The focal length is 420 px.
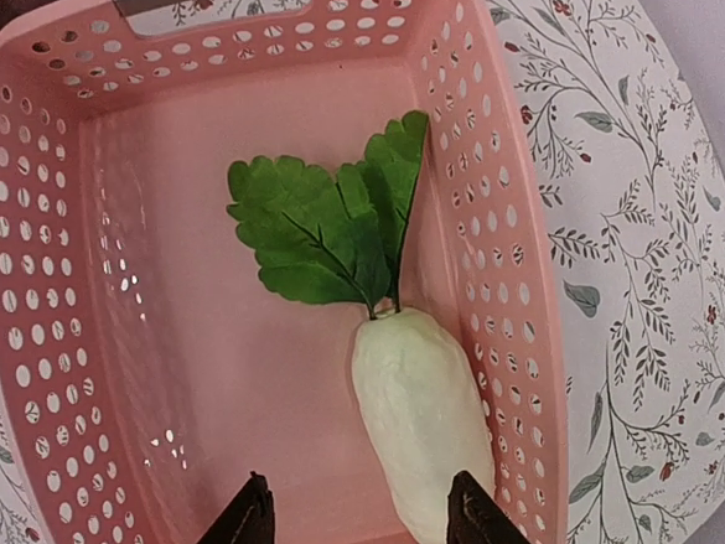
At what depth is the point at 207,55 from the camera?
178 mm

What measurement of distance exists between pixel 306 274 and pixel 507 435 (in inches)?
4.81

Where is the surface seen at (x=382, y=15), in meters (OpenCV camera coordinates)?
(0.010, -0.120, 0.173)

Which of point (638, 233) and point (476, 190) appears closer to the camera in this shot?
point (476, 190)

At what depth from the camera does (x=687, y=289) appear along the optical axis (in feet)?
0.818

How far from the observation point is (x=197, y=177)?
20.0cm

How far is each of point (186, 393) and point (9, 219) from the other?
0.120m

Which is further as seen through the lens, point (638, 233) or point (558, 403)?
point (638, 233)

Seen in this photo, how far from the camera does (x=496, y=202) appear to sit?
0.161 metres

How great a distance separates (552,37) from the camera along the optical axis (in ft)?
0.778

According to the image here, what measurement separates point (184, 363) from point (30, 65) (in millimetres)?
165

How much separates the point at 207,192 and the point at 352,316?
0.097 meters

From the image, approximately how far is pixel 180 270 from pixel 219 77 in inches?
4.09

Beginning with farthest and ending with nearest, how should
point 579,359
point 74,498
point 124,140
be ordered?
point 579,359 → point 124,140 → point 74,498

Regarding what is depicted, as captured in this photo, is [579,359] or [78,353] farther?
[579,359]

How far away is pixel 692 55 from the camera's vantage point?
0.828 feet

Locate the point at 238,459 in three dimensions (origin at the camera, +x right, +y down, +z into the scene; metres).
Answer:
(-0.065, 0.098, 0.200)

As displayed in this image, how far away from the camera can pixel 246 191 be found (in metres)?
0.192

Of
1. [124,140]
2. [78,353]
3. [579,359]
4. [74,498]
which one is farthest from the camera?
[579,359]

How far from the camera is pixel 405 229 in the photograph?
19.6 centimetres

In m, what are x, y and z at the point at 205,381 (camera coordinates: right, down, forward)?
(-0.080, 0.055, 0.199)

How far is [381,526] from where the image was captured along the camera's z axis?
0.209 metres

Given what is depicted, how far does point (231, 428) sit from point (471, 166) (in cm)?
17.2
